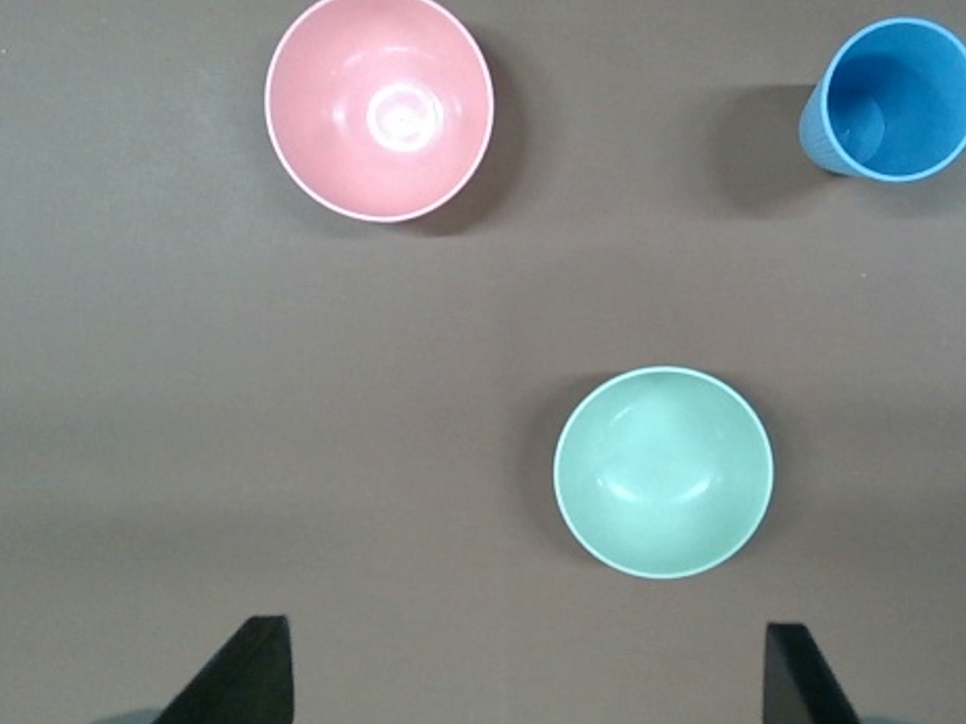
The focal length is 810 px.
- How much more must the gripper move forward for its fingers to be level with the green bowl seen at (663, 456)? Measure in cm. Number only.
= 37.9
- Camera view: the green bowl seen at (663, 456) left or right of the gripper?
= right
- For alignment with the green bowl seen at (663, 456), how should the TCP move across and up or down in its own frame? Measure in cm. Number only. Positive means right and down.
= (6.5, 5.9)
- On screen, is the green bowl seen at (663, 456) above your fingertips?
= yes
